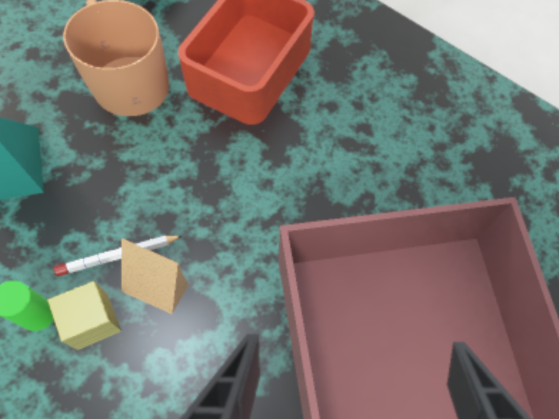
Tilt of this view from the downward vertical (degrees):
27 degrees
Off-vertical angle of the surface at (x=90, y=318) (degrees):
89 degrees
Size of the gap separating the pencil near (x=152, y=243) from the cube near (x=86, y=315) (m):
0.028 m
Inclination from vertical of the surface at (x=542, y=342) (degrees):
0 degrees
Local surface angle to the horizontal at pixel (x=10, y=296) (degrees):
0 degrees
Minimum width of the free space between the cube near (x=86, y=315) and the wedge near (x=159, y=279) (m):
0.011 m
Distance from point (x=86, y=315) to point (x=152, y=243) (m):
0.088 m
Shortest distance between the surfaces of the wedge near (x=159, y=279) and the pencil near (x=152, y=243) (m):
0.007 m
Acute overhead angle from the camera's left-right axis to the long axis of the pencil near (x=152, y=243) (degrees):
18 degrees
